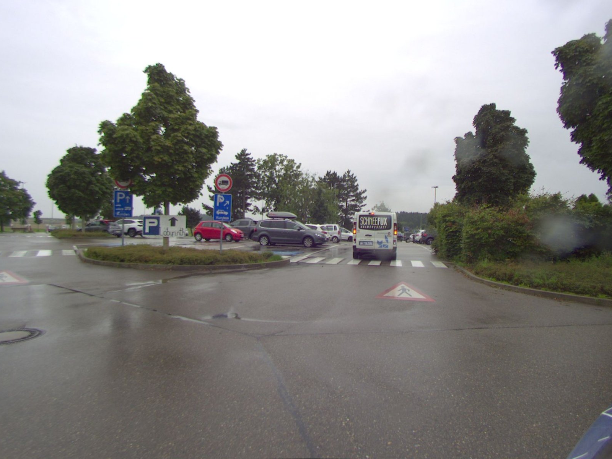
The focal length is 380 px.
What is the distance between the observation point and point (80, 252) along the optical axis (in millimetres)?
14216

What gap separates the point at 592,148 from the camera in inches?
366

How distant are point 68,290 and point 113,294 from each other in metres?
1.24

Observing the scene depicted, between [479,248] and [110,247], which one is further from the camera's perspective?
[110,247]

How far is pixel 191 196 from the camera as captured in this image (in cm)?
1346

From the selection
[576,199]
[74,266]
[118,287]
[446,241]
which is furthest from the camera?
[446,241]

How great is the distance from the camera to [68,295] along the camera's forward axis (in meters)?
7.49

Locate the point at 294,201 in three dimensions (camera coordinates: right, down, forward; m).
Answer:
(-1.83, -4.30, 60.40)

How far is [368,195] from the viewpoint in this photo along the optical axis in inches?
2690

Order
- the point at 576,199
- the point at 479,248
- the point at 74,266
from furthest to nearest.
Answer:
the point at 576,199
the point at 479,248
the point at 74,266

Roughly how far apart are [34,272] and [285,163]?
2260 inches

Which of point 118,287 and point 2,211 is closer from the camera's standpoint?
point 118,287

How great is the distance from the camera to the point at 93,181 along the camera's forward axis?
29637mm

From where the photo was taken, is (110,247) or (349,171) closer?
(110,247)

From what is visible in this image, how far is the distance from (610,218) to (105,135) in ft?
54.9

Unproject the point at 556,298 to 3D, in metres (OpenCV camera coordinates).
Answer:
(4.92, 1.31, 7.44)

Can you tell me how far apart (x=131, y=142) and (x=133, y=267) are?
3.64m

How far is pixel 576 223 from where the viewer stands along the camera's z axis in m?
12.9

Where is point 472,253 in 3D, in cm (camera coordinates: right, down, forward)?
(530, 72, 1208)

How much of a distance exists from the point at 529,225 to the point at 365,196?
56.9m

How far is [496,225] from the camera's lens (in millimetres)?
11848

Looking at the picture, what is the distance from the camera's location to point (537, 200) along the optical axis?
39.7ft

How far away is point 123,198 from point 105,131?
7.45 feet
